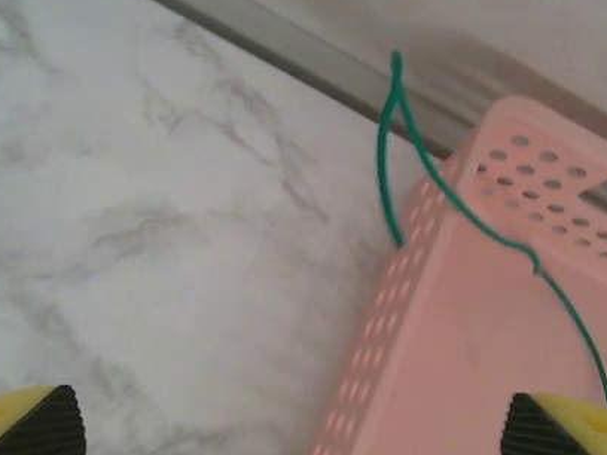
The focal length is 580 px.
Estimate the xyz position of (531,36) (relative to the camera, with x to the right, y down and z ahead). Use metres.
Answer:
(0.099, -0.083, 0.256)

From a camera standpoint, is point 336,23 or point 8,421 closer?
point 8,421

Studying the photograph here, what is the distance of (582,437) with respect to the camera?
0.244ft

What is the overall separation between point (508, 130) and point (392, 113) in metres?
0.084

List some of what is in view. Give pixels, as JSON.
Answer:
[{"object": "green cable", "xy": [469, 217]}]

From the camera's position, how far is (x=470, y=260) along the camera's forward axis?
0.303 m

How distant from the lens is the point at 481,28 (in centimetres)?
26.5

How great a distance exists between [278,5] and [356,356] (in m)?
0.186

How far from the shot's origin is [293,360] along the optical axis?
0.275 m

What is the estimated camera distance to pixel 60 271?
0.844ft

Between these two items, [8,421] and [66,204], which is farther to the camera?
[66,204]

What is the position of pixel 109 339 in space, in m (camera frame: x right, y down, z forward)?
(-0.087, 0.050, 0.257)

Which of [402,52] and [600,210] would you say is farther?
[402,52]

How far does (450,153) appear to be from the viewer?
0.322 meters

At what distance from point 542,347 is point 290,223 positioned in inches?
5.78

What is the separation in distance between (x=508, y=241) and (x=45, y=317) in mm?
228

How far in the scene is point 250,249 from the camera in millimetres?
281

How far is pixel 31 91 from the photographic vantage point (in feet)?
0.886
